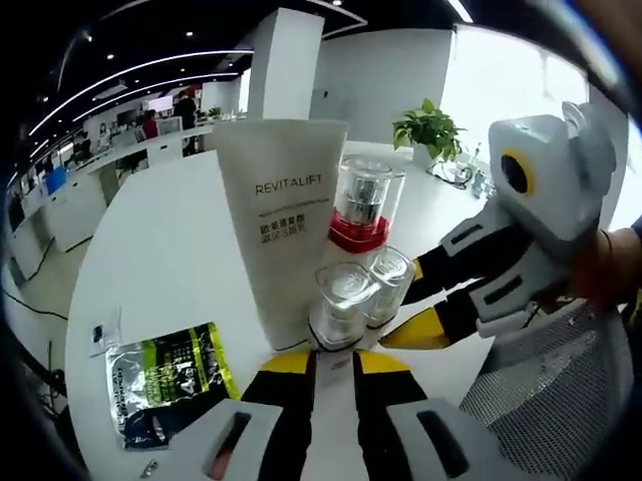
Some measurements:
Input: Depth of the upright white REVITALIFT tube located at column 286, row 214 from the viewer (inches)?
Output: 3.6 inches
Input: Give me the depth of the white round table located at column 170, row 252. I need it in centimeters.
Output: 26.3 centimeters
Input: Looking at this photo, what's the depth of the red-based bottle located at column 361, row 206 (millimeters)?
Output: 115 millimeters
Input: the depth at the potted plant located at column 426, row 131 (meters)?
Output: 0.821 meters
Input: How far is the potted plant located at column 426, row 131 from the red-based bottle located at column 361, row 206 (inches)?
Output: 39.5 inches
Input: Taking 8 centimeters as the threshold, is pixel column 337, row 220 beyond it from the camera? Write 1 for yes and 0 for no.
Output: 1
